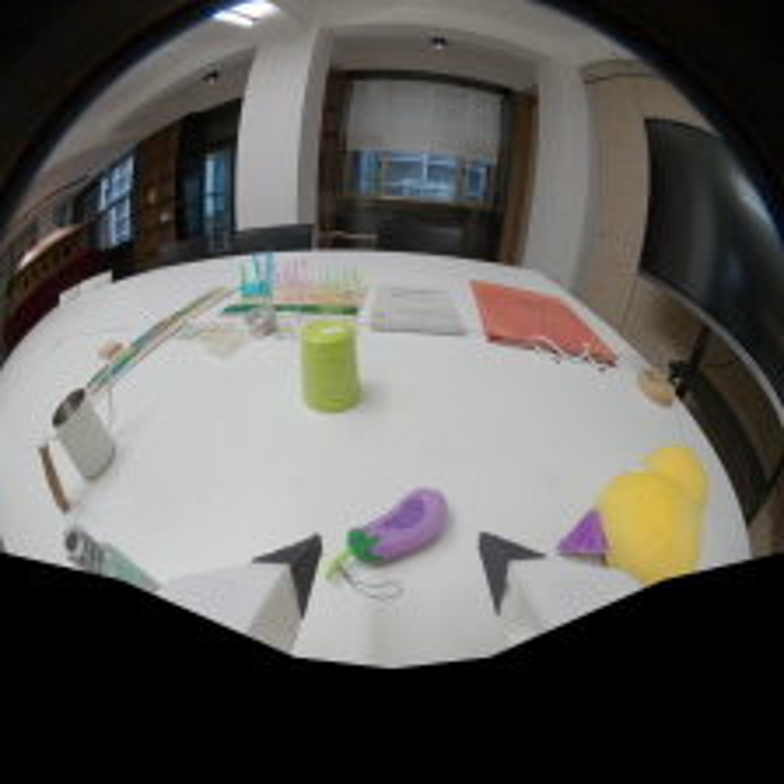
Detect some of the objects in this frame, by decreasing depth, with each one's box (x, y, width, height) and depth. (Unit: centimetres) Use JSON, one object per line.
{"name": "orange folder", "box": [469, 280, 147, 84], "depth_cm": 59.8}
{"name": "gray book", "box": [371, 284, 95, 52], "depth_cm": 58.1}
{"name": "green thread spool", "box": [301, 318, 59, 95], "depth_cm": 32.6}
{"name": "purple eggplant toy", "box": [326, 486, 122, 95], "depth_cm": 21.8}

